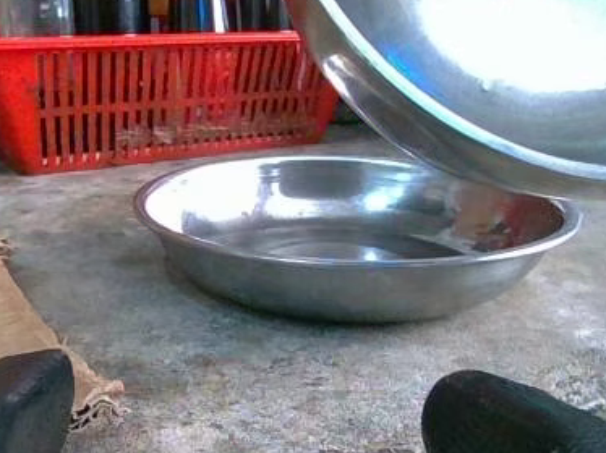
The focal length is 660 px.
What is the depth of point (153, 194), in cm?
26.0
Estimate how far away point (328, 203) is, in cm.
31.0
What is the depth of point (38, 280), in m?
0.255
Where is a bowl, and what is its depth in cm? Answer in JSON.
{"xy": [316, 237], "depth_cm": 29.6}
